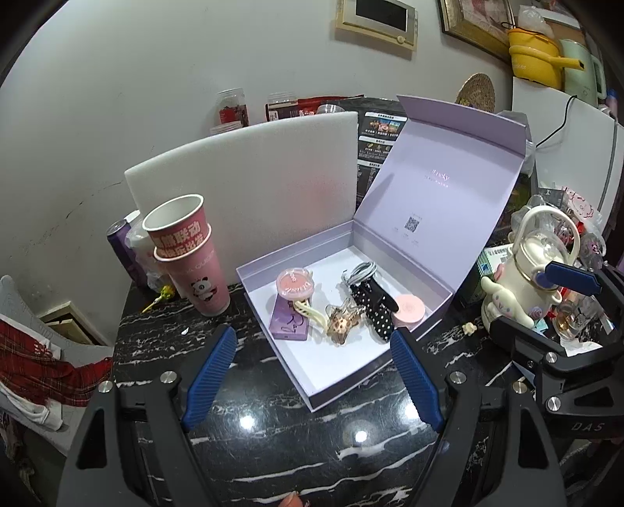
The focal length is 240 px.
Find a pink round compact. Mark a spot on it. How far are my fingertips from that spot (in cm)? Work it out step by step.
Where the fingertips would meet: at (310, 326), depth ≈ 13.1 cm
Pink round compact: at (295, 284), depth ≈ 32.3 cm
Ahead = object depth - fingertip depth = 32.3 - 13.1 = 19.2 cm
Right of the fingertips ≈ -2.1 cm
Down from the fingertips ≈ -0.8 cm
Distance = √(ahead² + right² + down²) = √(19.2² + (-2.1)² + (-0.8)²) = 19.3 cm
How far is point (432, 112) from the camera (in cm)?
28.9
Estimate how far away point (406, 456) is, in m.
0.18
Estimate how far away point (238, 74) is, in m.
0.38
